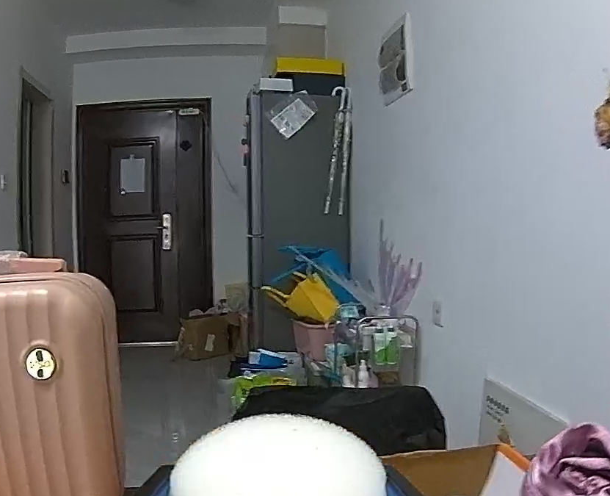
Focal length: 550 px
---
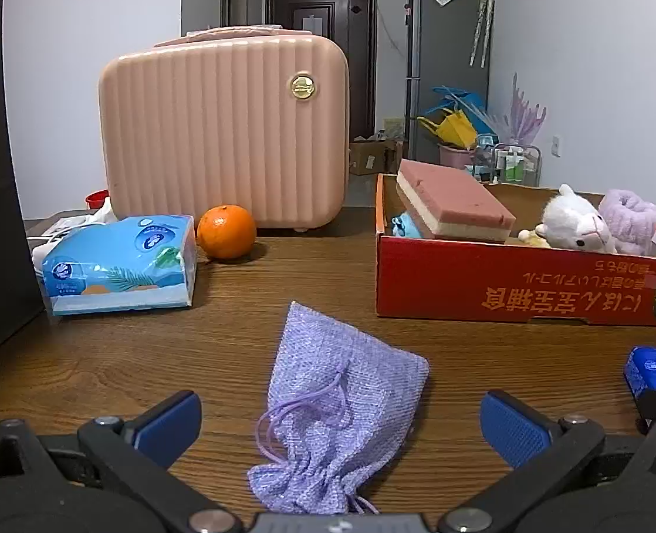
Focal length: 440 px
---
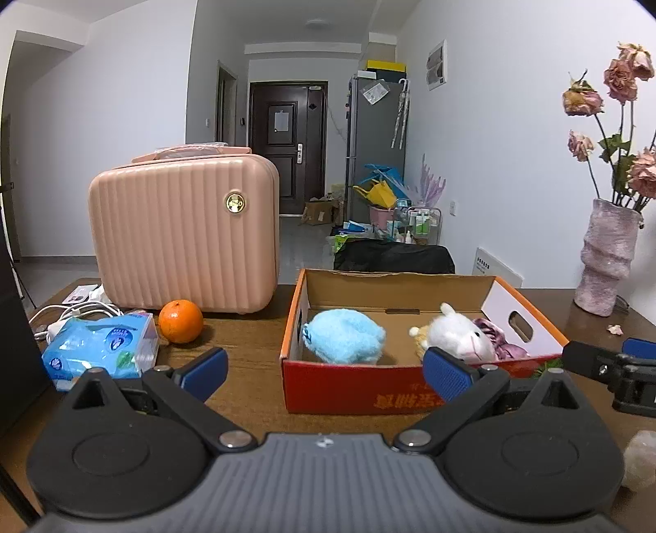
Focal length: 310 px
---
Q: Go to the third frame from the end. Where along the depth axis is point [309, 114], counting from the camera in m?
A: Approximately 3.01 m
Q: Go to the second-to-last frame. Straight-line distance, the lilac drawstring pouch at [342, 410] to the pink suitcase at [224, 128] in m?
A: Approximately 0.37 m
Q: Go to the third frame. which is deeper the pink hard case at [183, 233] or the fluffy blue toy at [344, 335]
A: The pink hard case
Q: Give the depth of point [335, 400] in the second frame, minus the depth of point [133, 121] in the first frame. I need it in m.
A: -4.31 m
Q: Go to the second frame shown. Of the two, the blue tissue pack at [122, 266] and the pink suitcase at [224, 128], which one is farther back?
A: The pink suitcase
